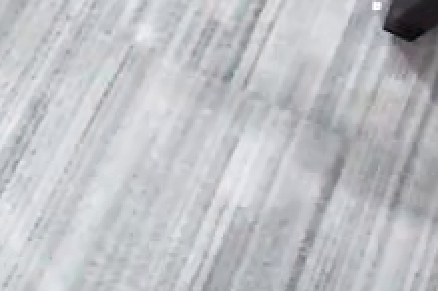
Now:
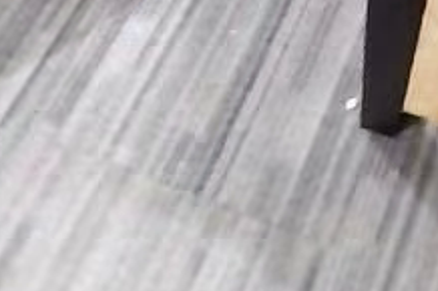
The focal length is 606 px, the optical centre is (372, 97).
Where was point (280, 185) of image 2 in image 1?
[308, 79]
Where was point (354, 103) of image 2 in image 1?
[379, 6]
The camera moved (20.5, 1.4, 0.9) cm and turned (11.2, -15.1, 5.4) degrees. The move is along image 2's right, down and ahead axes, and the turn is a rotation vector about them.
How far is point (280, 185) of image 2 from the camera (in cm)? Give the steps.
Match in image 1: (308, 79)
Lens distortion: small
Without the rotation = (308, 79) rotated by (-11.2, 15.1, -5.4) degrees = (474, 198)
Shift in x = 474 - 280 = 194 px
Pixels from centre = 474 - 372 = 102 px
Depth = (focal length × move right - pixels from centre × move ahead) / shift = (606 × 20.5 - 102 × 0.9) / 194 = (12423 - 91.8) / 194 = 12331.2 / 194 = 63.6 cm
